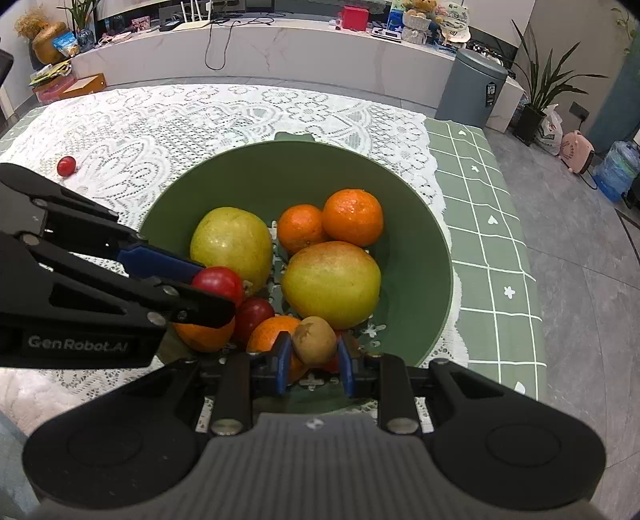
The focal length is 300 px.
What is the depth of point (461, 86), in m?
1.01
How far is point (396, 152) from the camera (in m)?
0.36
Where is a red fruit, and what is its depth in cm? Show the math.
Location: (221, 280)
Edges: (199, 271), (243, 293)
Size in the image = √((243 - 199)² + (293 - 271)²) = 49 px
Physical size ≈ 2.8 cm
Distance from the camera = focal length × physical size / size in the image = 300 × 2.8 / 49 = 17.1 cm
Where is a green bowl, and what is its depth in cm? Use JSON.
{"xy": [265, 177], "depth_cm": 23.5}
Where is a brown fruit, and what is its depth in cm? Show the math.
Location: (314, 336)
Edges: (300, 322), (328, 362)
Size in the image = √((328 - 300)² + (362 - 322)²) = 49 px
Physical size ≈ 2.5 cm
Distance from the camera = focal length × physical size / size in the image = 300 × 2.5 / 49 = 15.3 cm
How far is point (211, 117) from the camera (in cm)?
38.5
